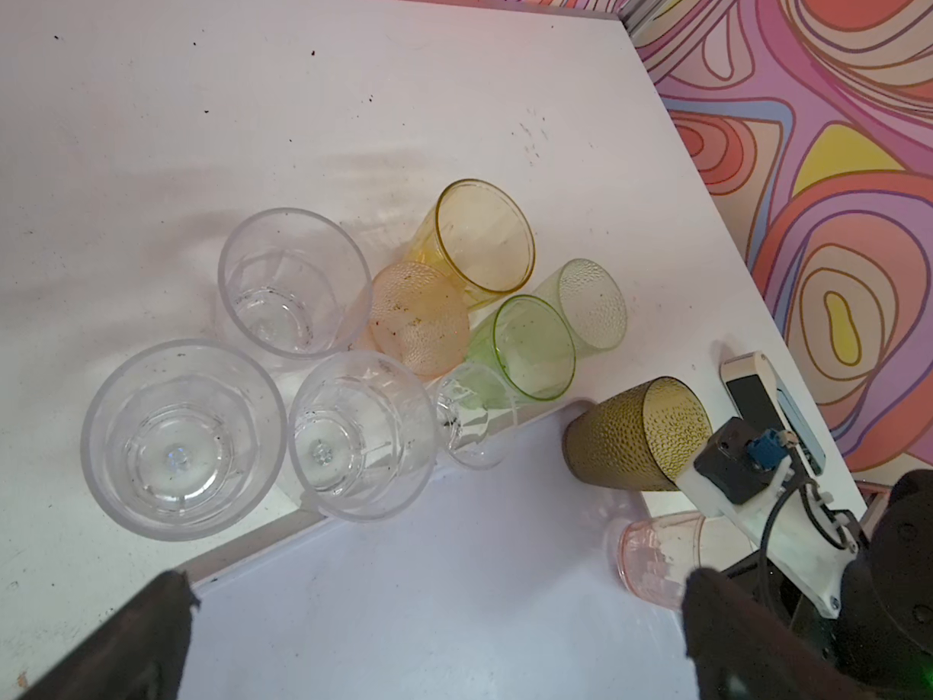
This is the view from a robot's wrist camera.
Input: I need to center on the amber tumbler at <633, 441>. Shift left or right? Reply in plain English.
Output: Going by the photo, right.
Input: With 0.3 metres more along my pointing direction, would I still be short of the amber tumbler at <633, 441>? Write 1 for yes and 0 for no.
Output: 0
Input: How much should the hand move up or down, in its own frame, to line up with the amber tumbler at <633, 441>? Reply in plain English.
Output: You'd move 0.152 metres down.
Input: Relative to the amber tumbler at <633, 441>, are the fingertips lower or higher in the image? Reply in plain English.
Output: In the image, the fingertips appear lower than the amber tumbler at <633, 441>.
